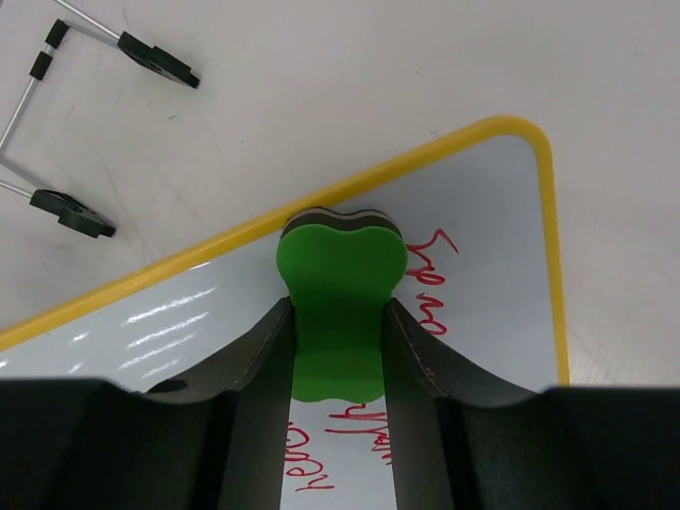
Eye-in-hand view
Prompt: Which one's nearer, the green eraser located at <338, 308> or the red writing located at <432, 300>?
Response: The green eraser, I think.

Prompt: Which one's nearer, point <173, 254> or point <198, 466>?
Response: Point <198, 466>, I think.

Prompt: Which one's nearer, point <228, 204> or point <103, 51>?
Response: Point <228, 204>, I think.

Prompt: Which one's nearer, point <660, 373> or point <298, 375>?
Response: Point <298, 375>, I think.

Prompt: Checking: how far is point <446, 265> from my camera right now? I need it in mm.
Response: The camera is 166 millimeters from point <446, 265>.

